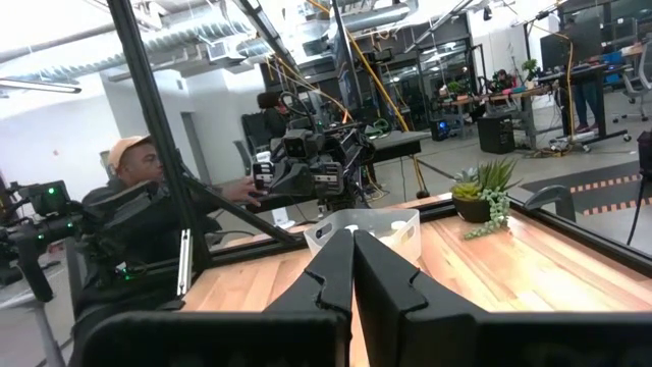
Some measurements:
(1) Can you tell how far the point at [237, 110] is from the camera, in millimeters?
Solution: 5249 millimeters
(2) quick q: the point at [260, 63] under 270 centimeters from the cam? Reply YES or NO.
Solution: NO
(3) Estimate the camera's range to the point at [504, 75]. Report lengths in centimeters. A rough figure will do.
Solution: 460 centimeters
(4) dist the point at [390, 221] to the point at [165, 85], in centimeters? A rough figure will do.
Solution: 517 centimeters
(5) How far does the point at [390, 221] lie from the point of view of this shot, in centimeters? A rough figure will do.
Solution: 64 centimeters
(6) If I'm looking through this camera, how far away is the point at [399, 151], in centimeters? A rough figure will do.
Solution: 120 centimeters
